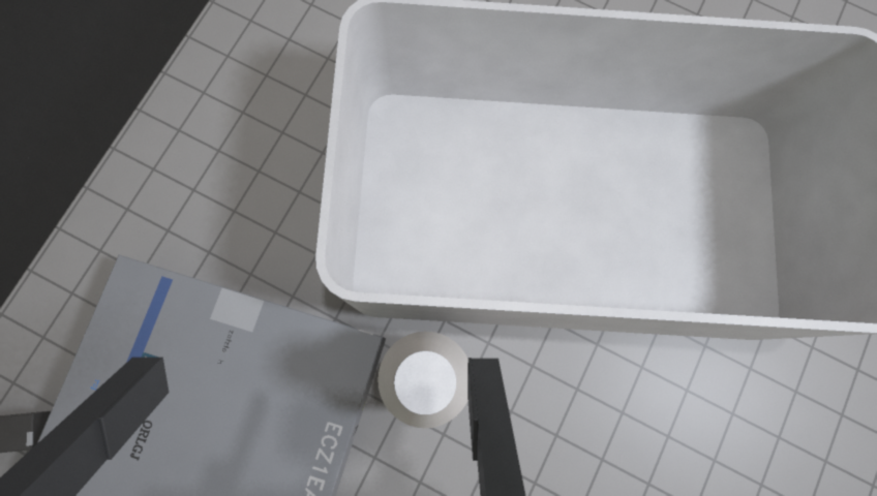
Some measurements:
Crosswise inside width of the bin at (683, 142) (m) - 0.18 metres
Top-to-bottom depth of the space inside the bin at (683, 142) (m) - 0.12 metres
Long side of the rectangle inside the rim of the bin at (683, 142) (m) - 0.33 metres
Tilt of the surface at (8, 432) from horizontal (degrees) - 0 degrees
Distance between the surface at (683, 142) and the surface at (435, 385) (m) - 0.31 metres
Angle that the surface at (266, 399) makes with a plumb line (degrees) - 90 degrees
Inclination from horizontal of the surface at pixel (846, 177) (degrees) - 90 degrees
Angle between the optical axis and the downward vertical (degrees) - 11 degrees
